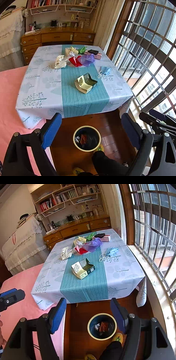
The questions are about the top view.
Q1. depth from camera for the table at (43, 84)
A1. 0.391 meters, roughly.

Q2. I want to know how far the wooden dresser at (56, 38) is from the camera.
A2. It's 1.016 meters away.

Q3. Camera distance of the blue face mask at (105, 71)?
A3. That's 0.523 meters.

Q4. Is the pink box at (97, 56) at a shallower depth than the white crumpled wad at (60, 62)? Reply YES or NO.
A4. NO.

Q5. Which one's further back, the purple bag at (87, 59) or the crushed carton at (85, 84)?
A5. It would be the purple bag.

